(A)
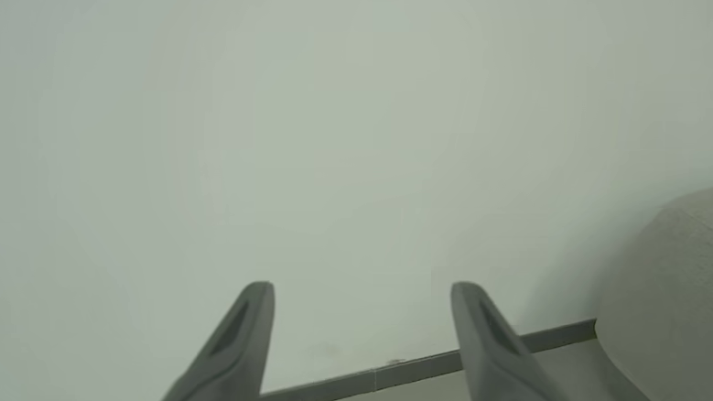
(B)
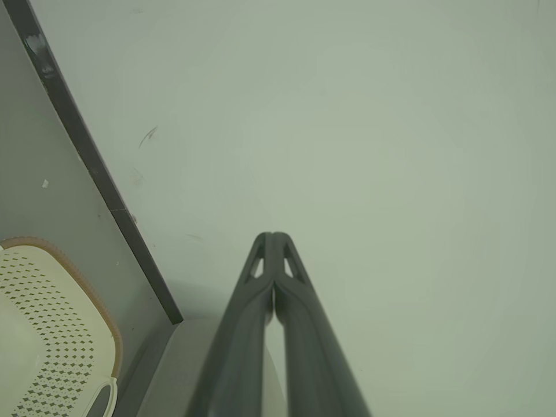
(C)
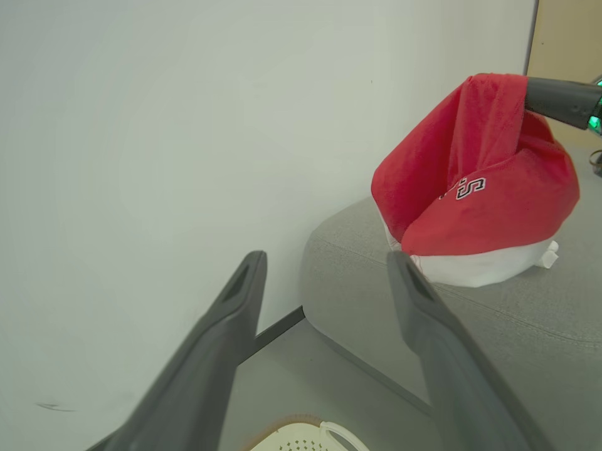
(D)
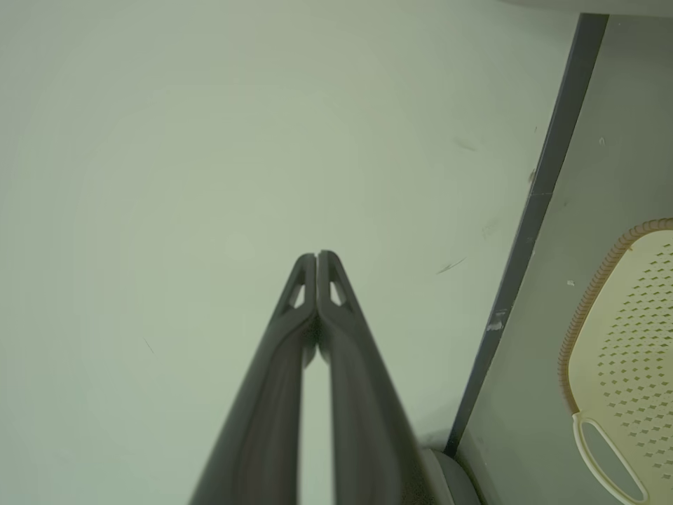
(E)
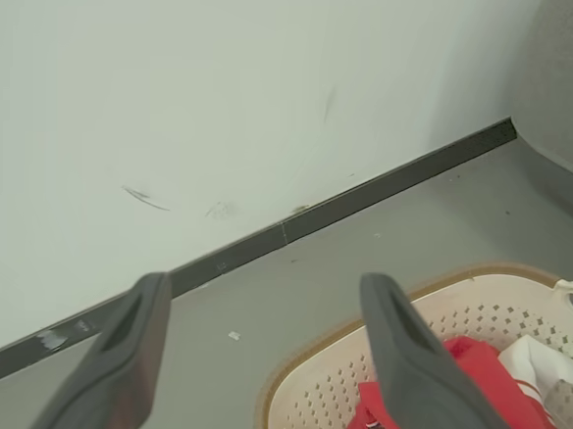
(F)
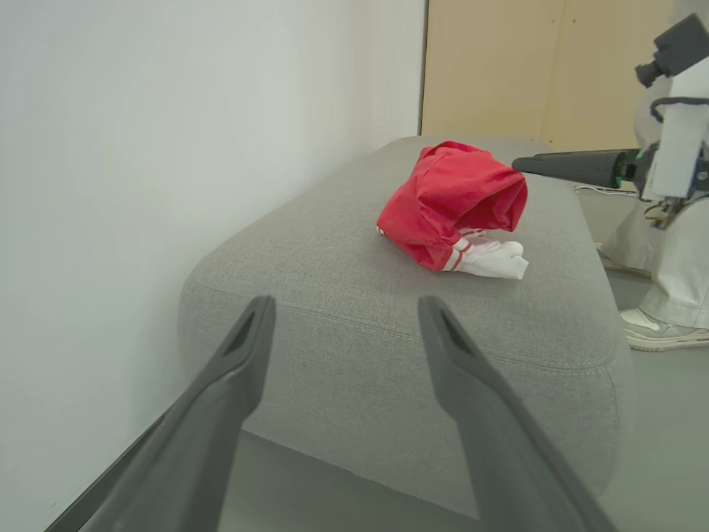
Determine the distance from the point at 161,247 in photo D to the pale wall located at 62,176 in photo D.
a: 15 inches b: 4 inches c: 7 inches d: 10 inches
c

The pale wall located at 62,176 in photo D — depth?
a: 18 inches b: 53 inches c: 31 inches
a

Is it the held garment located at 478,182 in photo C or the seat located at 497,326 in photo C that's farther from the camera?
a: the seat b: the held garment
a

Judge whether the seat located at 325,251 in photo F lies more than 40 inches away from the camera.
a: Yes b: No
b

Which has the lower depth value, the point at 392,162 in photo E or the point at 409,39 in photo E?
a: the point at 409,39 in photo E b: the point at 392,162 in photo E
a

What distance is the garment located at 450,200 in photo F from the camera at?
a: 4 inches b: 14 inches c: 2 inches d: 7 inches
b

